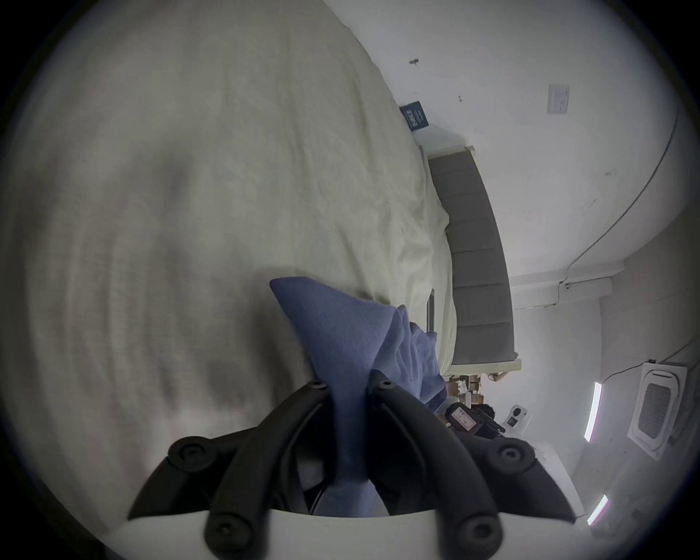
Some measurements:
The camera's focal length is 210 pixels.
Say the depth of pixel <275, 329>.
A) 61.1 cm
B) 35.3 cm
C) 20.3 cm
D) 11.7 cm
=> D
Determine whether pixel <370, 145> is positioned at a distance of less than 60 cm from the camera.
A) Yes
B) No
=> A
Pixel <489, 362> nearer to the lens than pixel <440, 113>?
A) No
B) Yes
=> B
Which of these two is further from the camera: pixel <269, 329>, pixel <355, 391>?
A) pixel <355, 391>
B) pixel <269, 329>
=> B
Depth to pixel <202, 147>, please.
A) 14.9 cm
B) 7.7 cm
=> B
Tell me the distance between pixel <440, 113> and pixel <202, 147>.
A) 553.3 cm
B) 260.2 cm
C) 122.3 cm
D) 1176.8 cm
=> C
